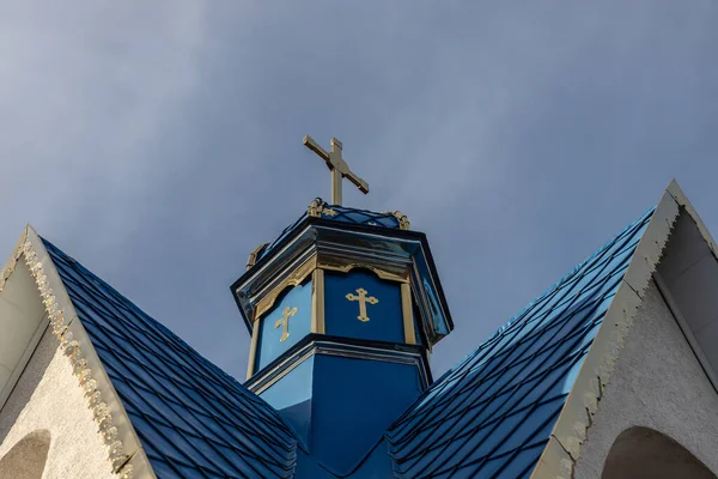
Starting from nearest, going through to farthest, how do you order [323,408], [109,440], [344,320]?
[109,440]
[323,408]
[344,320]

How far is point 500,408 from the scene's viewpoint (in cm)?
606

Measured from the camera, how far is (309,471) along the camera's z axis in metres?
7.29

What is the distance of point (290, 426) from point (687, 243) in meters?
3.76

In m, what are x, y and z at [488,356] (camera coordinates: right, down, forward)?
(1.10, 0.99, 7.77)

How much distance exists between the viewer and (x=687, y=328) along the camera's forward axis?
283 inches

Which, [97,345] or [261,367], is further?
[261,367]

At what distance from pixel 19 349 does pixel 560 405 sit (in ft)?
14.0

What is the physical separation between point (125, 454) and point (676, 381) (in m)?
3.89

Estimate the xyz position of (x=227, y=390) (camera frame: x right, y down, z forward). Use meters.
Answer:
(-1.14, 1.32, 7.98)

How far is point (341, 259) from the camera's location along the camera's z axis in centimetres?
1073

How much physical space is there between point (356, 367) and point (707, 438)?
12.2ft

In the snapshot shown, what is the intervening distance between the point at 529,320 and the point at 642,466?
1703 millimetres

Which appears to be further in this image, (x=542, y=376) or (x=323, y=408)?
(x=323, y=408)

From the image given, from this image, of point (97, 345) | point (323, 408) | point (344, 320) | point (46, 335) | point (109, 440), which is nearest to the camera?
point (109, 440)

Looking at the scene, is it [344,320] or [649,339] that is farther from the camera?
[344,320]

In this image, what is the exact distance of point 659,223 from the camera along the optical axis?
6.74 meters

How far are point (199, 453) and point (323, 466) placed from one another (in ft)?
7.23

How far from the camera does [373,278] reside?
35.4 feet

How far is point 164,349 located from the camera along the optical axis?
7469 mm

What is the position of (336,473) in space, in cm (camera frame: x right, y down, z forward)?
(-18, 189, 742)

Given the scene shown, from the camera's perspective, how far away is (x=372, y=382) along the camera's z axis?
29.7ft

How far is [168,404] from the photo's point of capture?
5.85 m
